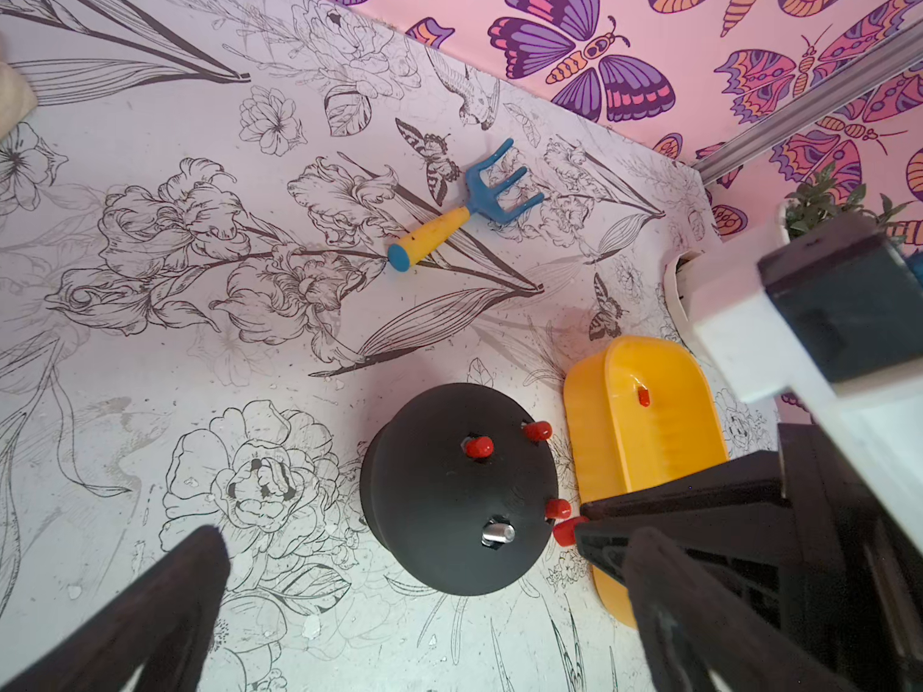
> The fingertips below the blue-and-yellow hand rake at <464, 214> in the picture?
Yes.
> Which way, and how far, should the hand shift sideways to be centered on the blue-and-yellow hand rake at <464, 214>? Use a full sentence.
The side offset from the fingertips to the blue-and-yellow hand rake at <464, 214> works out to 3.6 centimetres right.
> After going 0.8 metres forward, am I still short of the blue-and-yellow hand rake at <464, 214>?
No
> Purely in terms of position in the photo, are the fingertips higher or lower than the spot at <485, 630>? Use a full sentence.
The fingertips are higher in the photo.
